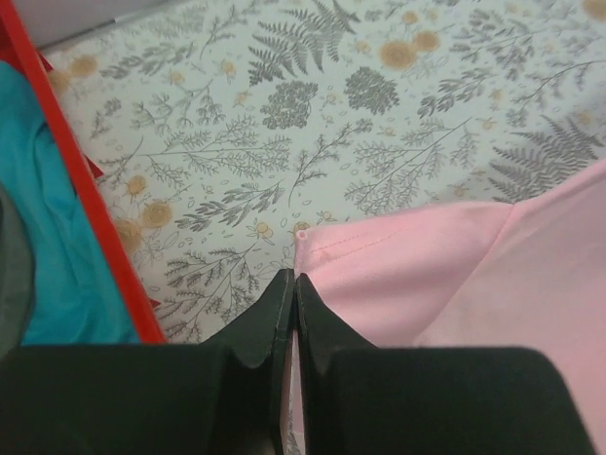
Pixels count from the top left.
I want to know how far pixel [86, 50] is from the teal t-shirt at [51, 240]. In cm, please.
Roughly 24.3 cm
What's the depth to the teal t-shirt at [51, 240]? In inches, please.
Roughly 12.4 in
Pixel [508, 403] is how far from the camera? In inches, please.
Roughly 1.2 in
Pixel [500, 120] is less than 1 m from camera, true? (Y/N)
Y
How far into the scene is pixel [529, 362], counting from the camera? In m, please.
Roughly 0.033 m
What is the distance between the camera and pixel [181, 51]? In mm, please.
Roughly 431 mm
